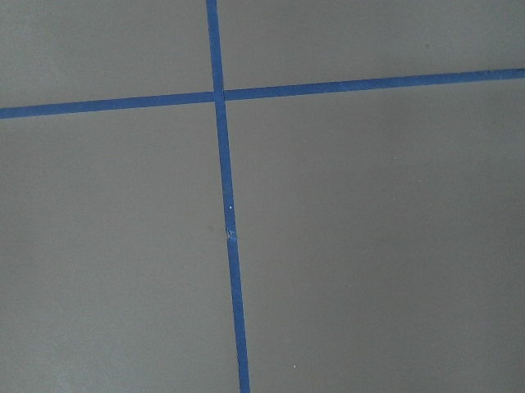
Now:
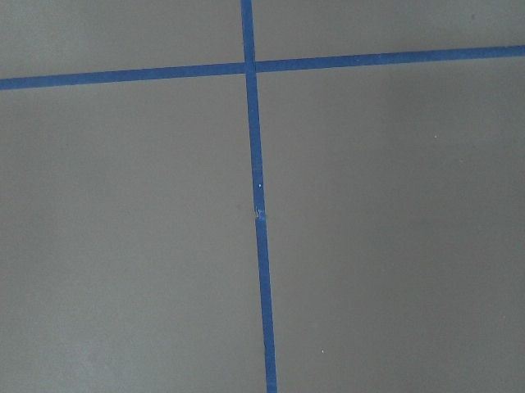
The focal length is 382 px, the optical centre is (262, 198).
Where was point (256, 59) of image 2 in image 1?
[224, 88]
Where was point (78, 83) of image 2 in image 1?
[54, 113]
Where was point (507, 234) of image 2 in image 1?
[467, 249]
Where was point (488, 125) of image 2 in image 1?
[445, 146]
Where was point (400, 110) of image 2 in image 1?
[362, 134]
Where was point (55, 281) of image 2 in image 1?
[33, 304]
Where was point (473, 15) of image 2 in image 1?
[427, 45]
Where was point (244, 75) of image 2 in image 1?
[213, 103]
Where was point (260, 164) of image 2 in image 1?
[230, 187]
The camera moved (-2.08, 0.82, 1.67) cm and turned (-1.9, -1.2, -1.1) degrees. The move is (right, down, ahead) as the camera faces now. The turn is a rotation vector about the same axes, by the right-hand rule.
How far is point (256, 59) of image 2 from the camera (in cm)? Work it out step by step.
Same point in image 1: (224, 88)
Lens distortion: small
Without the rotation = (224, 88) rotated by (1.9, 1.2, 1.1) degrees = (234, 74)
Shift in x = 234 - 256 = -22 px
Pixels from centre = 234 - 262 = -28 px
Depth = (focal length · move right - pixels from centre · move ahead) / shift = (382 · (-2.08) - (-28) · 1.67) / (-22) = (-794.56 - (-46.76)) / (-22) = -747.8 / (-22) = 34.0 cm
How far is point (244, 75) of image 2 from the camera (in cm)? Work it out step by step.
Same point in image 1: (213, 103)
Lens distortion: small
Without the rotation = (213, 103) rotated by (1.9, 1.2, 1.1) degrees = (223, 89)
Shift in x = 223 - 244 = -21 px
Pixels from centre = 223 - 262 = -39 px
Depth = (focal length · move right - pixels from centre · move ahead) / shift = (382 · (-2.08) - (-39) · 1.67) / (-21) = (-794.56 - (-65.13)) / (-21) = -729.43 / (-21) = 34.7 cm
